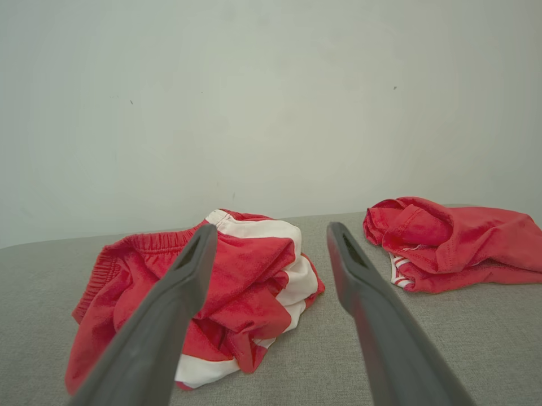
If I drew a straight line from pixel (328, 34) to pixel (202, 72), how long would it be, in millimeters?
The distance is about 263 millimeters.
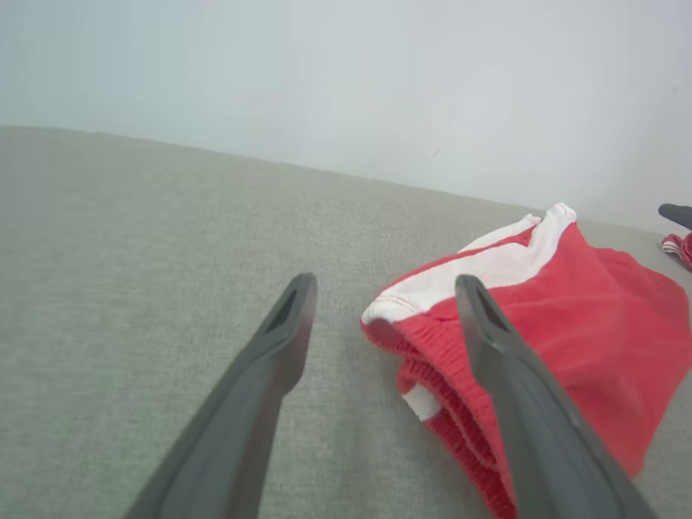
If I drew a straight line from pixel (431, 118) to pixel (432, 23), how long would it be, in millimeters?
The distance is about 128 millimeters.
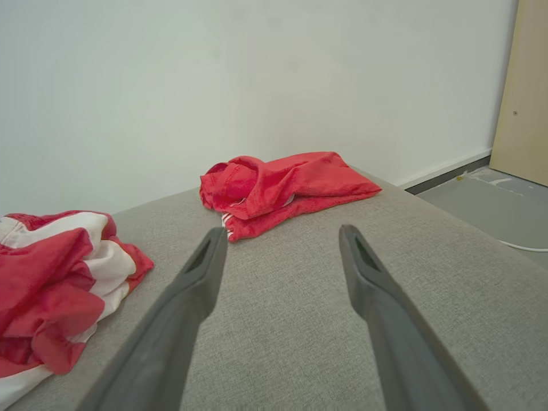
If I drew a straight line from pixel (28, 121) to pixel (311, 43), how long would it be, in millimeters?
The distance is about 577 millimeters.
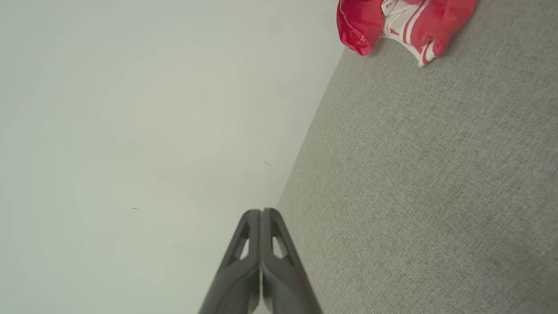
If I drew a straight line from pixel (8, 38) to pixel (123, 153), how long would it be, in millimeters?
The distance is about 261 millimeters.
